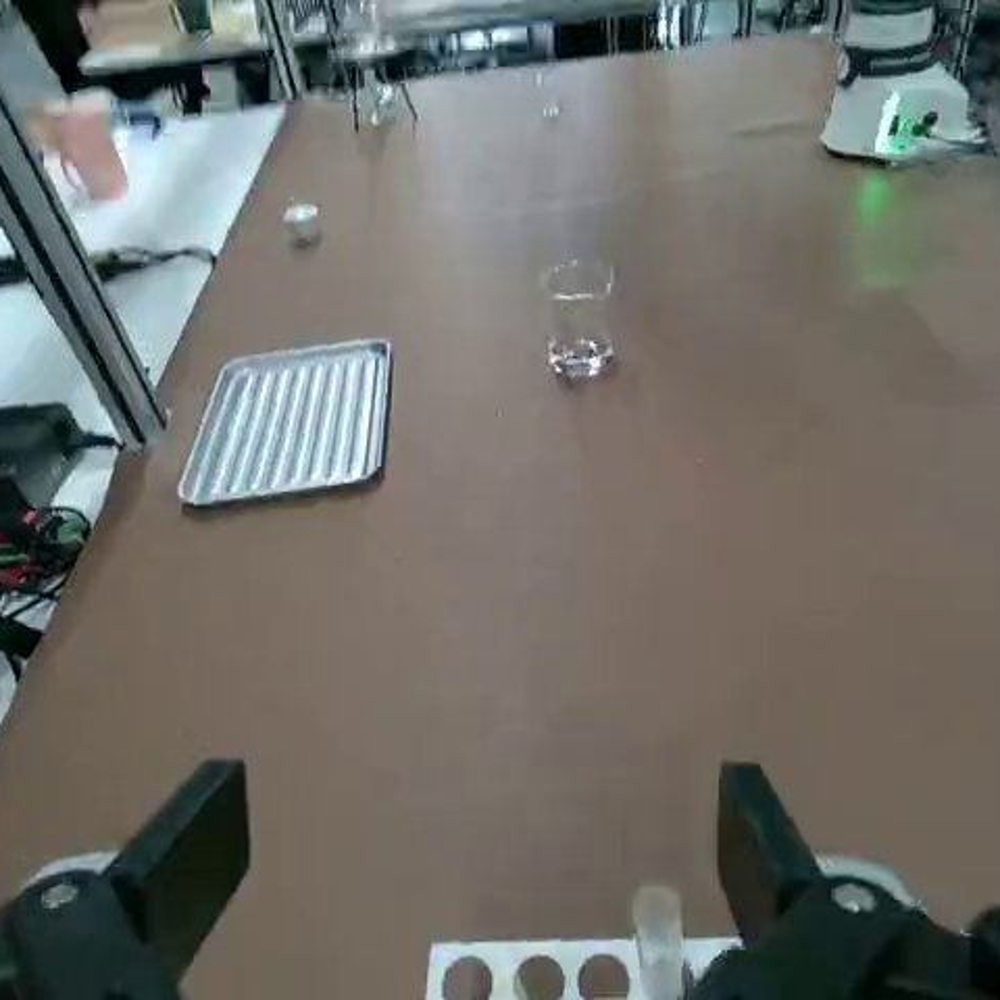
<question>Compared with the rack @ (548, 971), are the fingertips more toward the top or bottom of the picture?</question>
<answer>top</answer>
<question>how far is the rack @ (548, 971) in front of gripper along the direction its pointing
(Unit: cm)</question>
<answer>19.0</answer>
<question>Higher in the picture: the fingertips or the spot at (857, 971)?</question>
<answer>the fingertips</answer>
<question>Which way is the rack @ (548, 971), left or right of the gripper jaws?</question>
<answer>right</answer>
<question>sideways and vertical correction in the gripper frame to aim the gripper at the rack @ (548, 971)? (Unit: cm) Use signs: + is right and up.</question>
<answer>(1.3, -18.6)</answer>
